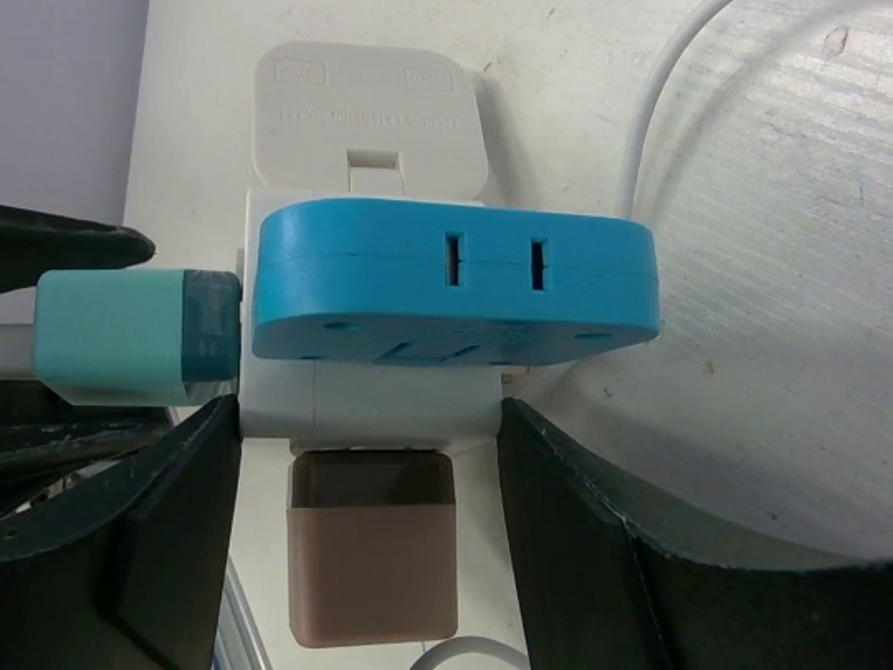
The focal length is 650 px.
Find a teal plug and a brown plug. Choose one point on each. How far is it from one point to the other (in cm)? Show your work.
Teal plug: at (124, 338), depth ≈ 14.2 cm
Brown plug: at (374, 550), depth ≈ 15.1 cm
Offset across the image ≈ 7.3 cm
Depth offset = 15.1 − 14.2 = 0.9 cm
Total distance = √(offset across the image² + depth offset²) = √(7.3² + 0.9²) = 7.4 cm
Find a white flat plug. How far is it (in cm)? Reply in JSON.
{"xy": [364, 119], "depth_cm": 17.8}
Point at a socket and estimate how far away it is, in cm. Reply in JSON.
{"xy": [381, 401], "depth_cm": 14.0}
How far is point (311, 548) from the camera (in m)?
0.15
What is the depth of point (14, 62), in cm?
62.3
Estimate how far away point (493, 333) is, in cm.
10.3
